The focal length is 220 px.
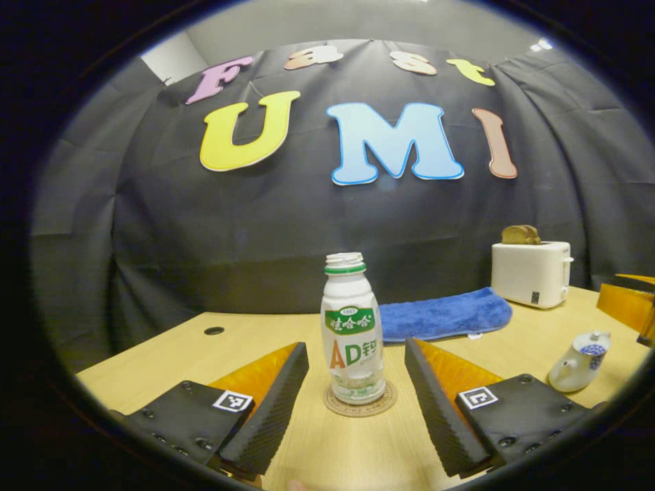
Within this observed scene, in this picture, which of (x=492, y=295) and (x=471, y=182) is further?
(x=471, y=182)

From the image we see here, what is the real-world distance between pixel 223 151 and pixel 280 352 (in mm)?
681

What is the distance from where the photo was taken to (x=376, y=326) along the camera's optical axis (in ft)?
0.627

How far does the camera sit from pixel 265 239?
0.564 m

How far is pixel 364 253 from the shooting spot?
0.548 m

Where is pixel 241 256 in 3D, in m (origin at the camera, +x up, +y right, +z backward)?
(-0.034, -0.238, -0.571)

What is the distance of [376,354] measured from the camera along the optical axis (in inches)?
7.46

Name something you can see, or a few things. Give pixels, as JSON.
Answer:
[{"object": "teapot", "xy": [577, 354]}, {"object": "water bottle", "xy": [353, 338]}, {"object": "pale wood-grain table", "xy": [173, 351]}]

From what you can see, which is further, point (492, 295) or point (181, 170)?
point (181, 170)

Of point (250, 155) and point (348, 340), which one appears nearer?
point (348, 340)

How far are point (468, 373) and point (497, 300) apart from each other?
0.424 meters

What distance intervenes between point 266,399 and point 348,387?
0.511 ft

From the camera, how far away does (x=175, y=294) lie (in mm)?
603

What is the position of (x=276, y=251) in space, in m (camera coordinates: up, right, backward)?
(-0.017, -0.134, -0.562)

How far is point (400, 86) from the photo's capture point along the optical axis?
21.47 inches

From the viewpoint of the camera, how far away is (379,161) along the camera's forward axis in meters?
0.541

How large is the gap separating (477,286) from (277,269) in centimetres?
58.6

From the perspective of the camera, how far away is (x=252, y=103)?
1.913 feet
